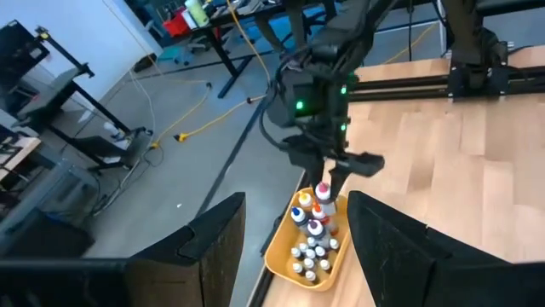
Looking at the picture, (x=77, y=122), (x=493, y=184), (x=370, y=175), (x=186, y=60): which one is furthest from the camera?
(x=186, y=60)

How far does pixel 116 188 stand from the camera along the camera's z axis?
283.4 centimetres

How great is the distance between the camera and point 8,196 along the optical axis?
2.30 meters

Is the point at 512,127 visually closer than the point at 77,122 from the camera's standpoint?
Yes

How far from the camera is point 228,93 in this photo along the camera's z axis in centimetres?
313.6

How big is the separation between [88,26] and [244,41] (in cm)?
243.1

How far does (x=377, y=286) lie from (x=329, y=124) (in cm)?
35.1

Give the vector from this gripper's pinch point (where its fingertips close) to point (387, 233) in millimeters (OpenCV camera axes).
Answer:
(21, 3, -32)

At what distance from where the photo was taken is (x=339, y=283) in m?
0.56

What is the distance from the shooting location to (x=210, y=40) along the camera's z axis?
3.03 metres

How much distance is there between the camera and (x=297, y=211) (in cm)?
59.0

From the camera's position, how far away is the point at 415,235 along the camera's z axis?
70 millimetres

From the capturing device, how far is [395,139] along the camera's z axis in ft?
2.37

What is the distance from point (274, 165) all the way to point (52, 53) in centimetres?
284.6

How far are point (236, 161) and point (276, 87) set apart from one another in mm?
1952

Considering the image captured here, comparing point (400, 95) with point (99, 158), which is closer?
point (400, 95)

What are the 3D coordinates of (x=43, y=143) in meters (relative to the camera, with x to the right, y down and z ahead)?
(-2.059, -0.111, 2.417)

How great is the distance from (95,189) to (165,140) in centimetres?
87.7

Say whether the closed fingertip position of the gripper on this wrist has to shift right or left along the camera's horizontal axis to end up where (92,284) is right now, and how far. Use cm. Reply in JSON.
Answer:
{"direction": "left", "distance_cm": 3.4}

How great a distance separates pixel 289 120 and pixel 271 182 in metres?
1.61

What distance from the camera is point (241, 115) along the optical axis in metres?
2.71

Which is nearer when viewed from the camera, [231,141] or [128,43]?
[231,141]

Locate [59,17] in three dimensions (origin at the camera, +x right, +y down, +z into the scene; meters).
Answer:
(-3.067, -1.968, 3.873)

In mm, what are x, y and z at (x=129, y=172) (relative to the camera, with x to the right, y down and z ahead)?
(-1558, 177, 2942)

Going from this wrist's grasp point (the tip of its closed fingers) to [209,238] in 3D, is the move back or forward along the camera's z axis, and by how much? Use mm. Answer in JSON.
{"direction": "back", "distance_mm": 42}

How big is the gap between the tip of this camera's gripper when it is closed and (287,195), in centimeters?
175.0

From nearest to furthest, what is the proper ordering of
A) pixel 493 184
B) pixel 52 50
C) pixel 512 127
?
pixel 493 184, pixel 512 127, pixel 52 50
